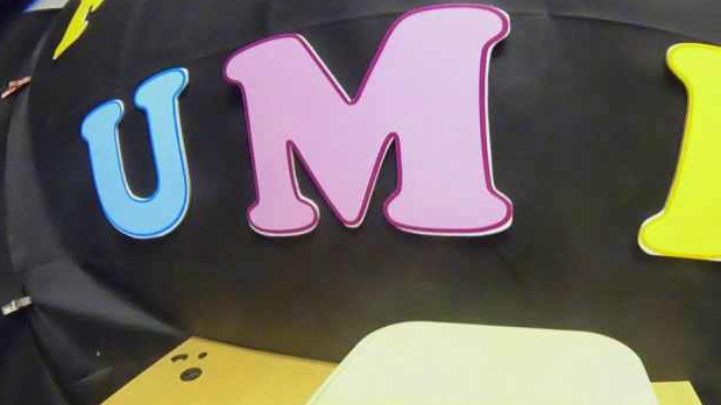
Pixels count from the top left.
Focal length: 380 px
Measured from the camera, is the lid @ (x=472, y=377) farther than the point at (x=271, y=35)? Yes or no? No
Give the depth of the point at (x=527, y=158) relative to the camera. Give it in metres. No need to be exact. 0.36 m
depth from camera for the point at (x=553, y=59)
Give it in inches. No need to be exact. 12 in
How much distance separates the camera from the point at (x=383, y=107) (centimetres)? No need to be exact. 40 cm
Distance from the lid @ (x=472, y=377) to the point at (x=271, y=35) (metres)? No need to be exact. 0.47 m
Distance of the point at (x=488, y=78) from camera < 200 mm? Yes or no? No
